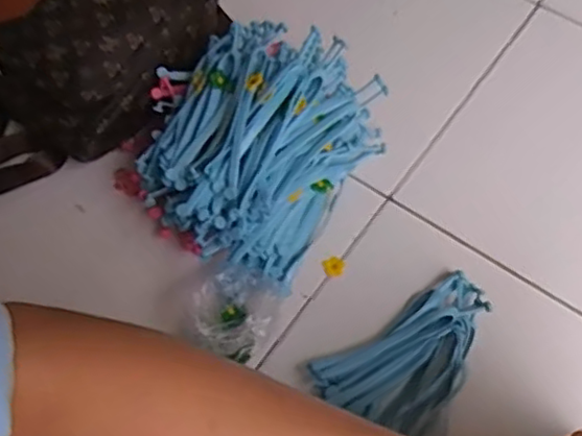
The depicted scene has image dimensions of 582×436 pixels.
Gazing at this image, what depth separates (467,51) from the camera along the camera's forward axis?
2.916 ft

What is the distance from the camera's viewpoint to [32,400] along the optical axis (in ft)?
0.79

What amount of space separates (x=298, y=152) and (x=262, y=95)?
7.0cm

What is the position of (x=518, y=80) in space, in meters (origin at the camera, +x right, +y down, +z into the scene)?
(0.304, -0.183, 0.877)

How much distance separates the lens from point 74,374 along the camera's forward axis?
0.25 metres

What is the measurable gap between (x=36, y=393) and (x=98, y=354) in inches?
1.02

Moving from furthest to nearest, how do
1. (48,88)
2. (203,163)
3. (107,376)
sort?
1. (48,88)
2. (203,163)
3. (107,376)

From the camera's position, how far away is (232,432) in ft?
0.82

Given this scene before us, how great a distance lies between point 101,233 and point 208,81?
22.0cm

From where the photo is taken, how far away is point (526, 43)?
893 mm

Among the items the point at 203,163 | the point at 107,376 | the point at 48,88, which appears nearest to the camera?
the point at 107,376

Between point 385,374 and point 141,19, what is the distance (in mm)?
469

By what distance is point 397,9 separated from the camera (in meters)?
0.93

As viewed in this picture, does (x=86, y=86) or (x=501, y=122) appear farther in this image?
(x=501, y=122)

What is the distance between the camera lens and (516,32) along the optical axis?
0.90m

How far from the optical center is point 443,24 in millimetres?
913

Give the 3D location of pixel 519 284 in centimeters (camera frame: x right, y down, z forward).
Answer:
(25.3, 7.3, 72.3)

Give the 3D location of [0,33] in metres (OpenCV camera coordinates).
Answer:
(-0.319, -0.203, 0.732)

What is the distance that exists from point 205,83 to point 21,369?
1.654ft

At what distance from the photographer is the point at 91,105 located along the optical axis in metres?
0.73

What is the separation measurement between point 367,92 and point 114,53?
0.28 m

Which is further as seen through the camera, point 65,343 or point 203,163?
point 203,163
